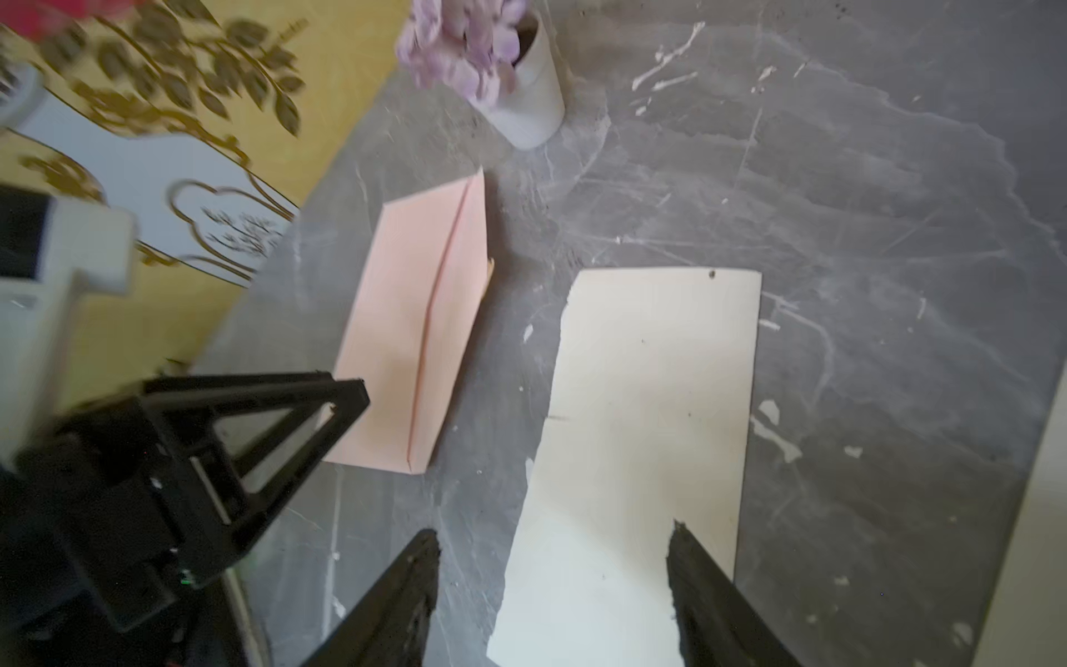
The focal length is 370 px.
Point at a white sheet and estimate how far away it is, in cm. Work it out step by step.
Location: (639, 462)
Edge pixels: (538, 449), (740, 495)
Size in the image = √((740 − 538)² + (495 − 449)²) = 207 px
Actual size ≈ 9.7 cm
Depth = focal length × actual size / size in the image = 370 × 9.7 / 207 = 17.3 cm
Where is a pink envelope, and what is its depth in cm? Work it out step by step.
Location: (428, 267)
Edge pixels: (367, 467), (454, 182)
Size in the image = √((454 − 367)² + (467 − 182)²) = 298 px
Actual size ≈ 22.5 cm
Depth = focal length × actual size / size in the image = 370 × 22.5 / 298 = 27.9 cm
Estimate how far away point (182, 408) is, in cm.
13.7
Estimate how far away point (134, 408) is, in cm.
12.6
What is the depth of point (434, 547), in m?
0.094
